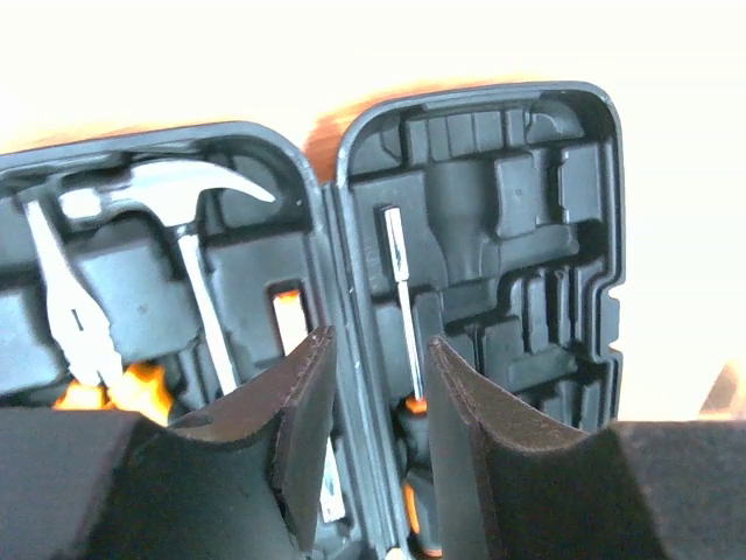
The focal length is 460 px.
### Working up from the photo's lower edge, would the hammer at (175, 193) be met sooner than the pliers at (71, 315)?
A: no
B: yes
A

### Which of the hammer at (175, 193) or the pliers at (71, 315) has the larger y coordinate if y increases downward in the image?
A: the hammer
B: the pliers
B

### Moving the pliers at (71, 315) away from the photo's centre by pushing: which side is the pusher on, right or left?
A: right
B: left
A

